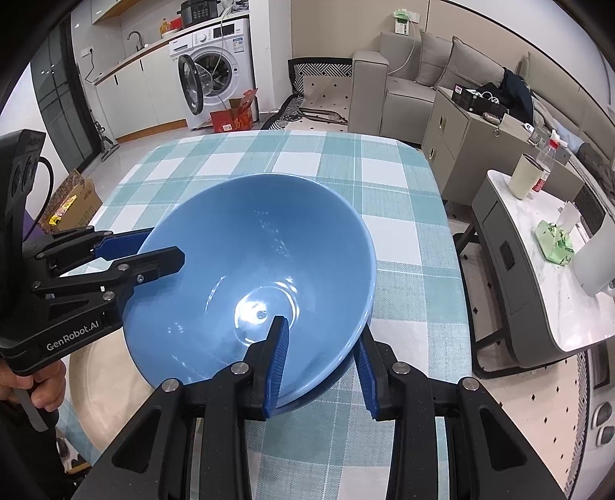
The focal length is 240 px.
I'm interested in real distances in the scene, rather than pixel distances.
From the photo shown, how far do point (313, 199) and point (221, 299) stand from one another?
11.6 centimetres

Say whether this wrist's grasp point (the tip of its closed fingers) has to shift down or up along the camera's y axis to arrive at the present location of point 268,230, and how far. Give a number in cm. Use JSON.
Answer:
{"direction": "up", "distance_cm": 6.7}

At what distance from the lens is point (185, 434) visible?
5.3cm

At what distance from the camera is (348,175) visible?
14.22 inches

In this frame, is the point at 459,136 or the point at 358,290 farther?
the point at 459,136

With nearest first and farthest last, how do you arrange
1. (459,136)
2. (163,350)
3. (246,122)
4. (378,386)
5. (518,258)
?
1. (378,386)
2. (163,350)
3. (518,258)
4. (459,136)
5. (246,122)

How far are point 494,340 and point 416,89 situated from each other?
1.415 m

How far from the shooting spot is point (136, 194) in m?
0.359

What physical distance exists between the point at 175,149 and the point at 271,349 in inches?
22.82

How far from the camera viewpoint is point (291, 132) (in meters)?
0.448

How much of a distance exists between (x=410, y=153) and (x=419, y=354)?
1.251 ft

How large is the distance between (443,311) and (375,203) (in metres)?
0.177

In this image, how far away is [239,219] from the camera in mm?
191

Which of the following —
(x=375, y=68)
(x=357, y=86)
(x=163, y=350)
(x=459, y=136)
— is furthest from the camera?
(x=357, y=86)

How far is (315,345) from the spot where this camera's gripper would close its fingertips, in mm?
29

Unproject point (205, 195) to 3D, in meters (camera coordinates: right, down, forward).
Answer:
(-0.093, -0.058, 0.171)

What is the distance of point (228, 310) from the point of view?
19.2cm

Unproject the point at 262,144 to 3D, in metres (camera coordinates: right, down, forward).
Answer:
(-0.114, -0.248, 0.425)

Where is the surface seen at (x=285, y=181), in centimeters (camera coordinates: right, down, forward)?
(-2.6, -6.5, 17.3)

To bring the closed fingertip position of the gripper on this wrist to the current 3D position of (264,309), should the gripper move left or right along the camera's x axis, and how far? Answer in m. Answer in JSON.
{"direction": "left", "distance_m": 0.047}

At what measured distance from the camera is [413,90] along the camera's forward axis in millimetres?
1043

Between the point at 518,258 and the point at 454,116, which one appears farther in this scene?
the point at 454,116

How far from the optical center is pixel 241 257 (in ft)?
0.659

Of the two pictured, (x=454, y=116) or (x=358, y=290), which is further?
(x=454, y=116)

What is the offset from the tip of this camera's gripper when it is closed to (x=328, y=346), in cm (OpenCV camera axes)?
(0.5, 1.2, 0.9)

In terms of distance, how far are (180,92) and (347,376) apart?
211.9 cm

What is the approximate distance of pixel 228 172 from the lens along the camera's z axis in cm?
37.3
